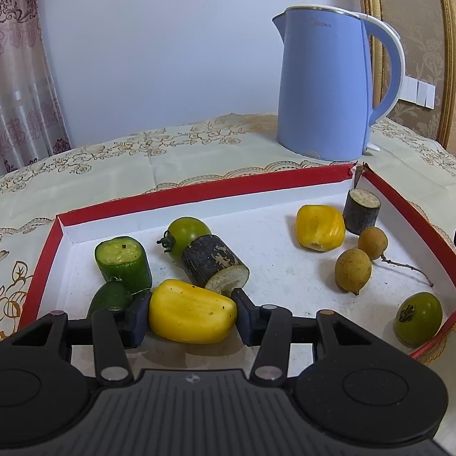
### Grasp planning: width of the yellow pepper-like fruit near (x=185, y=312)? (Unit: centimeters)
3.0

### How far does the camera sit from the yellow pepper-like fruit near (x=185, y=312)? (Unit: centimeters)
12.8

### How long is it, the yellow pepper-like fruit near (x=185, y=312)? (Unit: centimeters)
4.4

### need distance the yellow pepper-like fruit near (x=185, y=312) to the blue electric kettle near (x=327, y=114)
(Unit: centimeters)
32.7

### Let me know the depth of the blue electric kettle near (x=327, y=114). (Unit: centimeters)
30.1

